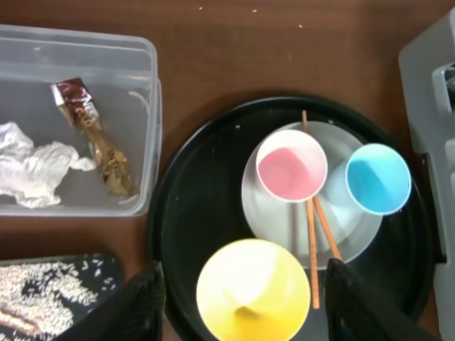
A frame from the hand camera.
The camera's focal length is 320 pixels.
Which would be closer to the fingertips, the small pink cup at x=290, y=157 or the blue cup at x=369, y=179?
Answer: The small pink cup
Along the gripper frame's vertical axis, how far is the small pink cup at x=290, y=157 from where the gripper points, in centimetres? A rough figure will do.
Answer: 8 centimetres down
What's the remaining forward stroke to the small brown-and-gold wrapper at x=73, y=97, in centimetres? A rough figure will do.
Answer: Approximately 30 centimetres
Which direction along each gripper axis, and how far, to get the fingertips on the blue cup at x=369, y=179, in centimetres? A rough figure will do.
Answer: 15 centimetres to the right / 12 centimetres down / 28 centimetres forward
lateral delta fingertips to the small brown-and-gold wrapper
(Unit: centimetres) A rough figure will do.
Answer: 21 centimetres to the left
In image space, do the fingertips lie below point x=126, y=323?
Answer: No
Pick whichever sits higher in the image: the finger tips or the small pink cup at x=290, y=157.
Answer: The small pink cup at x=290, y=157
